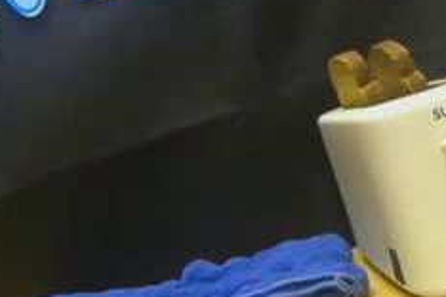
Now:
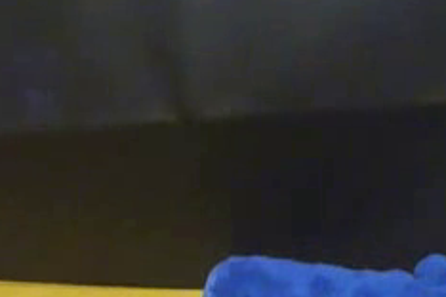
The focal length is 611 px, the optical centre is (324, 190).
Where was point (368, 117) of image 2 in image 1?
[109, 163]
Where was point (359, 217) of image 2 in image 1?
[132, 245]
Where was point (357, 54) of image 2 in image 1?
[83, 115]
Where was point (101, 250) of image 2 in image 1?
out of view
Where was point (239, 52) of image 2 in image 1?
out of view
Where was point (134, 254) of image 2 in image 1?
out of view
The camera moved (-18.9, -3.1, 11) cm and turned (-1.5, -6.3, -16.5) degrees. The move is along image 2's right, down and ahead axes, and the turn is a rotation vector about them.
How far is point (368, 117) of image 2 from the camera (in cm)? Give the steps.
Same point in image 1: (109, 163)
Lens distortion: too large to triangulate
Estimated depth ≈ 56.8 cm
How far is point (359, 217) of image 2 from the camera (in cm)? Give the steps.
Same point in image 1: (132, 245)
Lens distortion: too large to triangulate
Estimated depth ≈ 58.9 cm
